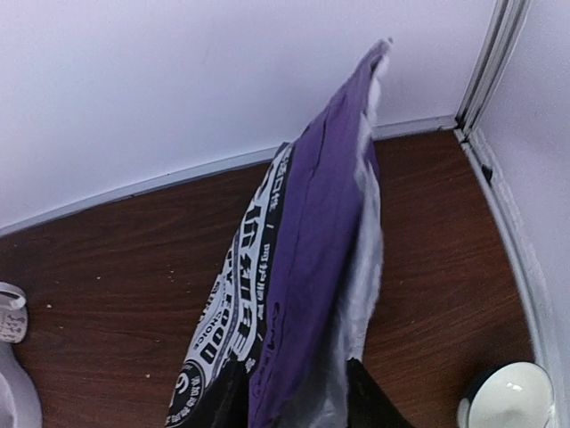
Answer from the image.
Depth comparison of the spot at pixel (132,287) and the spot at pixel (511,14): the farther is the spot at pixel (132,287).
Relative to the camera, the spot at pixel (372,36) sits at a depth of 12 inches.
In the real scene, the spot at pixel (179,303) and the spot at pixel (372,36) are separated by 17 inches, point to point.
Seen from the camera, the spot at pixel (54,94) lies at a depth of 11 inches.
As far as I can tell, the spot at pixel (179,303) is 15 inches from the camera.
Of the spot at pixel (215,228) and the spot at pixel (425,275), the shallower in depth is the spot at pixel (425,275).
A straight line from the spot at pixel (54,94) to the spot at pixel (132,287) would be 12 inches long.
